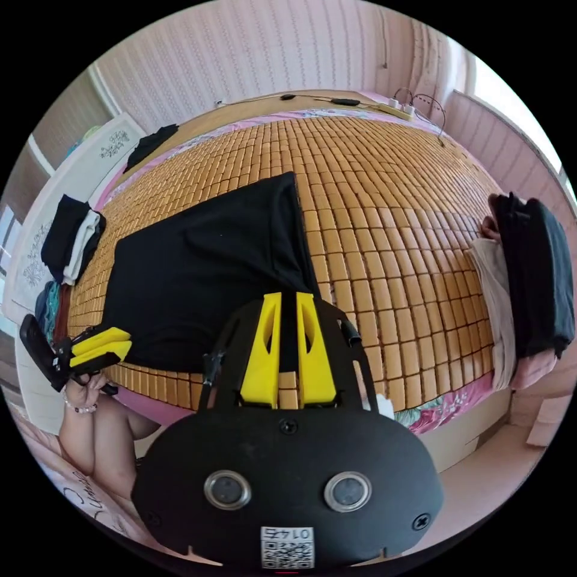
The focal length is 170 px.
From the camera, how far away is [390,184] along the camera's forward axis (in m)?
0.237

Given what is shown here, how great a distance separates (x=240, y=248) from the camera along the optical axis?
219 millimetres

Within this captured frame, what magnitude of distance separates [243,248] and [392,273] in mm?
198

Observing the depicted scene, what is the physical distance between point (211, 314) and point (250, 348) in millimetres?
146

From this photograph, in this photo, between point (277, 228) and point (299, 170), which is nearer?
point (277, 228)

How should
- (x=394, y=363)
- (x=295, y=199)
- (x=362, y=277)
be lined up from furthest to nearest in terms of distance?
(x=295, y=199)
(x=362, y=277)
(x=394, y=363)

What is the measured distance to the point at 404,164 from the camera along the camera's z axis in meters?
0.256

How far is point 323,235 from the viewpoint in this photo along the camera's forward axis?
0.216m

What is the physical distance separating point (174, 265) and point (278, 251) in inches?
6.92

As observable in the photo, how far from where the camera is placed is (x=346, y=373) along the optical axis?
65 mm

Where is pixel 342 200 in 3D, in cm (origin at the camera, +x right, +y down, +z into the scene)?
(8.3, -14.7, 23.3)

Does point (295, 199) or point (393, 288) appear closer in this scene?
point (393, 288)

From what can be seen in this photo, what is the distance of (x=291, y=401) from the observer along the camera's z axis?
0.157 metres

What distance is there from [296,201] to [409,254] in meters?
0.179

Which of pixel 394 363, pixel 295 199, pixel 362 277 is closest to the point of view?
pixel 394 363

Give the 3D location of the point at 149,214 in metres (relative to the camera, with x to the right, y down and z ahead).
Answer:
(-0.373, -0.210, 0.325)

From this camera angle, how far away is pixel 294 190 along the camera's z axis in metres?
0.239

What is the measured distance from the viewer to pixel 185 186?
333 millimetres

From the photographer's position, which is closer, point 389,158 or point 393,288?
point 393,288

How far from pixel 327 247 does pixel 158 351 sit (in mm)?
281

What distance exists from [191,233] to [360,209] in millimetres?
277

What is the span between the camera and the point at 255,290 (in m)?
0.198

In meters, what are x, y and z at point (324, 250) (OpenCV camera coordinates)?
(0.045, -0.056, 0.209)
